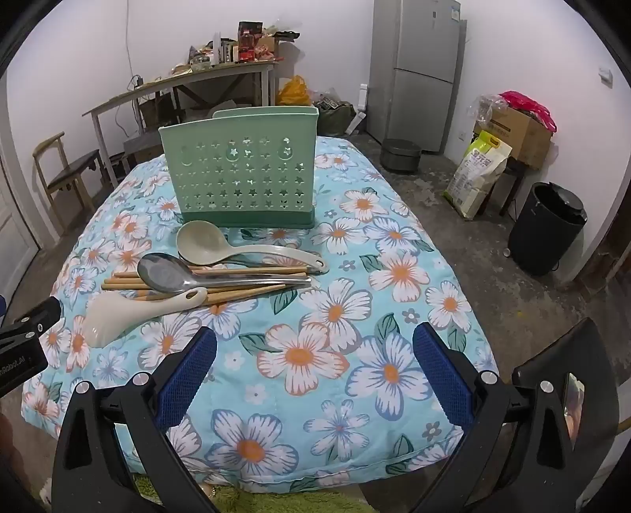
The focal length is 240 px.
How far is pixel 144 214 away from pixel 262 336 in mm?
268

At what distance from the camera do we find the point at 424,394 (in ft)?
0.538

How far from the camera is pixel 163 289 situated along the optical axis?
204 millimetres

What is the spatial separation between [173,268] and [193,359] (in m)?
0.173

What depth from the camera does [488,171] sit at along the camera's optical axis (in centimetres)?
100.7

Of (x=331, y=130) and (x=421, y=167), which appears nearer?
(x=421, y=167)

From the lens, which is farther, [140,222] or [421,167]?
[421,167]

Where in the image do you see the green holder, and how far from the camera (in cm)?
(241, 178), 25.9 cm

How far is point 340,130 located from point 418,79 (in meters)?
0.895

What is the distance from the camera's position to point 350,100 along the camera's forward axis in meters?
2.048

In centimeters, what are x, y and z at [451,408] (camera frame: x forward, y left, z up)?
(6.4, -5.0, -5.2)

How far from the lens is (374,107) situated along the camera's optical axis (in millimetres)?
1904

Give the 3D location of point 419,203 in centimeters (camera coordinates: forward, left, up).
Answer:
(131.1, -63.3, 33.7)

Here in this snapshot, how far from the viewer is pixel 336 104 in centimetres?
188.4

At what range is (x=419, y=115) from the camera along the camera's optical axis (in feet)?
5.529

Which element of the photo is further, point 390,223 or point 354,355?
point 390,223

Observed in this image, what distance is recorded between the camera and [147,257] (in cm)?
20.5

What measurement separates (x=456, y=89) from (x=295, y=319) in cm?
245.4
